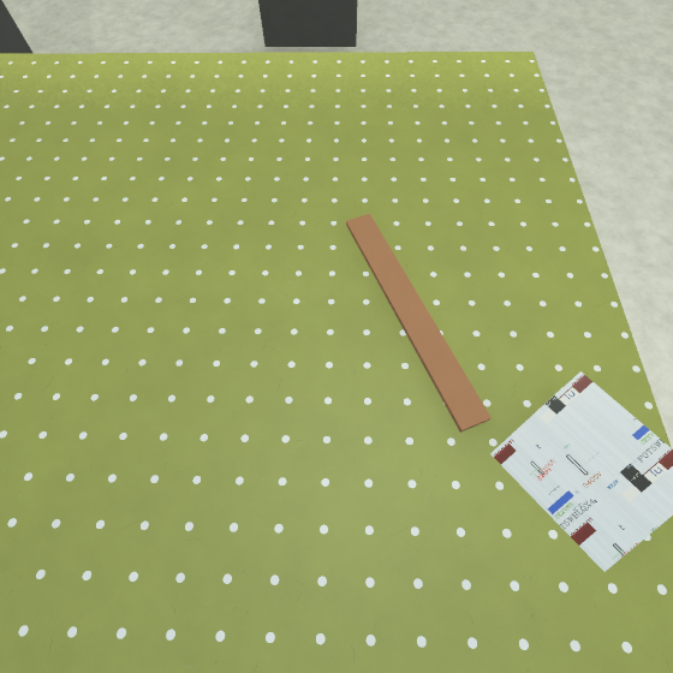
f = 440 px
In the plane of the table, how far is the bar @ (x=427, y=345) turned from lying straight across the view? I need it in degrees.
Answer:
68°
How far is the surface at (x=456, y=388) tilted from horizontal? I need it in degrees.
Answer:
0°
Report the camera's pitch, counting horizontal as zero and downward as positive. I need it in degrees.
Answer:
61°
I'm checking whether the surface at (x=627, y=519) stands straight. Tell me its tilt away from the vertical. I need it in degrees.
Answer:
65°
